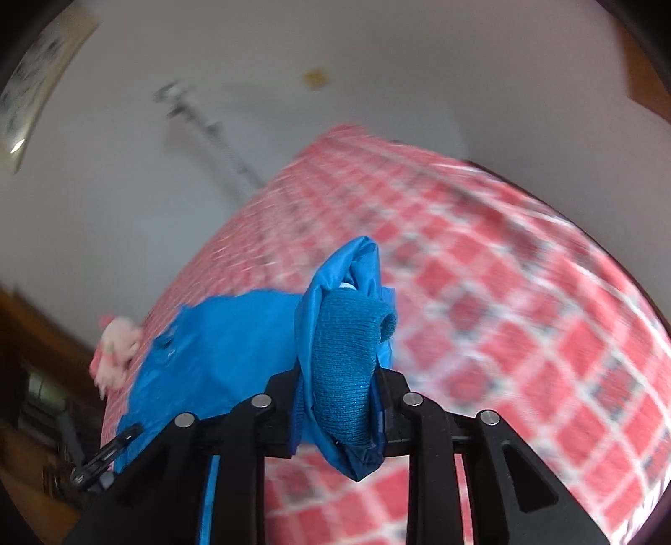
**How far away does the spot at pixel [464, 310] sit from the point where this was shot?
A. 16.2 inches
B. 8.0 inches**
B.

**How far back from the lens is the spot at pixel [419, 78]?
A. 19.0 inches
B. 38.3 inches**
B.

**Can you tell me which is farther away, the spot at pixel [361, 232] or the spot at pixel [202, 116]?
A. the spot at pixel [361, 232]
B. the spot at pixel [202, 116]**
B.

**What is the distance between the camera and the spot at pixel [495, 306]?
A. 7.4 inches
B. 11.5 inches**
A.

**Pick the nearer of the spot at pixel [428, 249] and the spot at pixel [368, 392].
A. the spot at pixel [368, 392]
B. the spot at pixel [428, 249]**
A.

